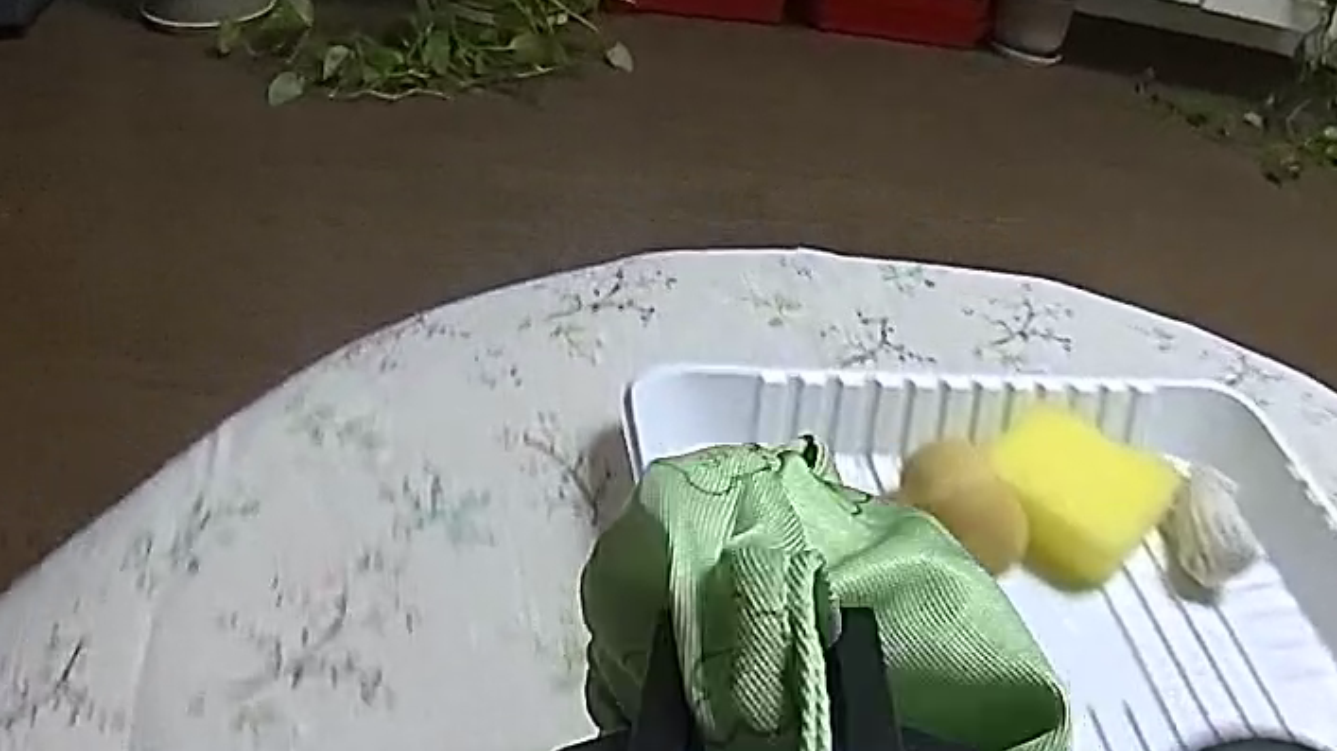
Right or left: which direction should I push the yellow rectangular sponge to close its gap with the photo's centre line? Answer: Left.
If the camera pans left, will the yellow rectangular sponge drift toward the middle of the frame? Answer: No.
